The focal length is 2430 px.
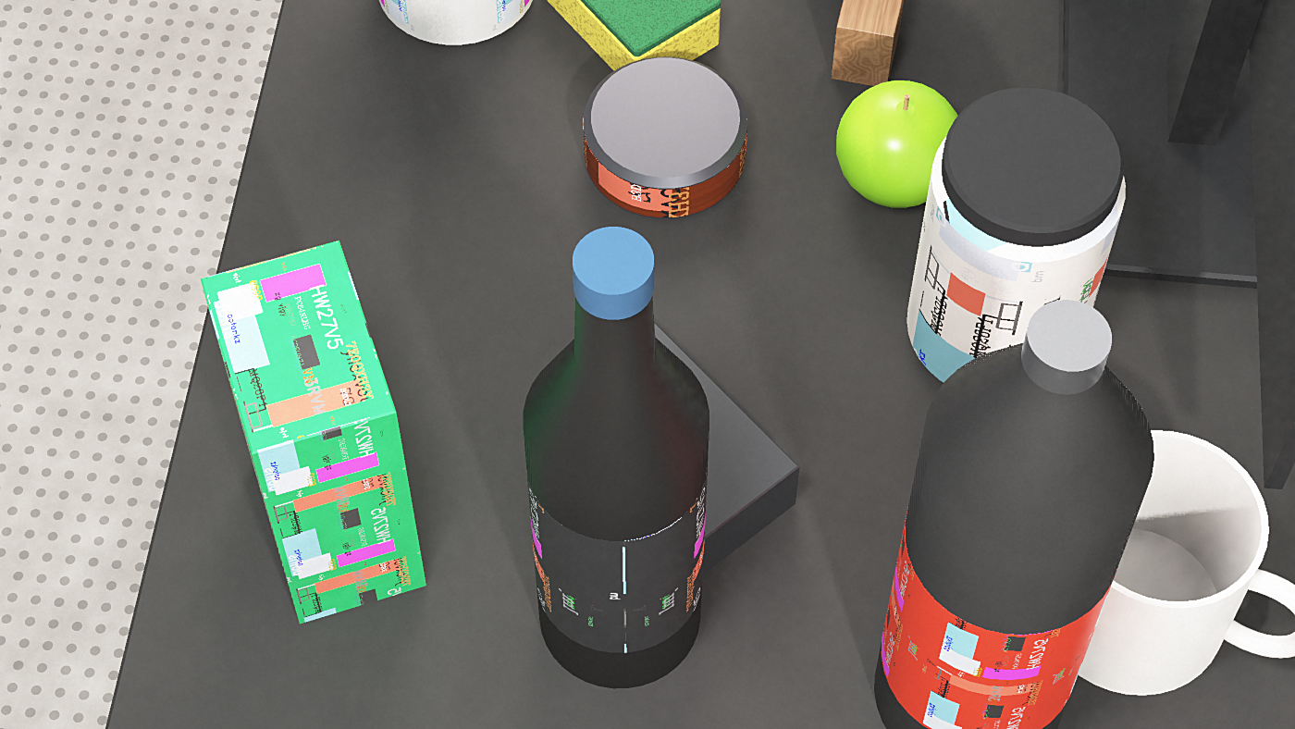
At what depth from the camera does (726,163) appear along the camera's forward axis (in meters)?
1.24

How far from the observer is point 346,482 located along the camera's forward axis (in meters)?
1.05

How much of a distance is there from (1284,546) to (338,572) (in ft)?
1.48

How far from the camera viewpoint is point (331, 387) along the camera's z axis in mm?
1020

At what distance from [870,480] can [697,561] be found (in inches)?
5.90

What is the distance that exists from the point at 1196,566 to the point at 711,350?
0.26m

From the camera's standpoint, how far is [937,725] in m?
1.07

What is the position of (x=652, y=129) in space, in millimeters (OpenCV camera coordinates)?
(3, -121, 1251)

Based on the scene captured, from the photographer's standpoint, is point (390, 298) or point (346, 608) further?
point (390, 298)

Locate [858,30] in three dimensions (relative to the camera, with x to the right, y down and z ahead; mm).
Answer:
(111, -175, 1274)

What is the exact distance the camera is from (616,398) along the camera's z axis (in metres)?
0.94

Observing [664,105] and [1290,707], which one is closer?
[1290,707]

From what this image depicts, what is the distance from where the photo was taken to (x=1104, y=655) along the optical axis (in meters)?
1.10

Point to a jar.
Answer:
(1012, 222)

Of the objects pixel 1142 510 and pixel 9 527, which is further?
pixel 9 527

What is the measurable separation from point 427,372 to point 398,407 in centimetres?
2.5

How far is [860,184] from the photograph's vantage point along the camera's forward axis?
1.24 metres

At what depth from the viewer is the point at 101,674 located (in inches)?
80.44

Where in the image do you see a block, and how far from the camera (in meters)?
(866, 41), 1.279 meters
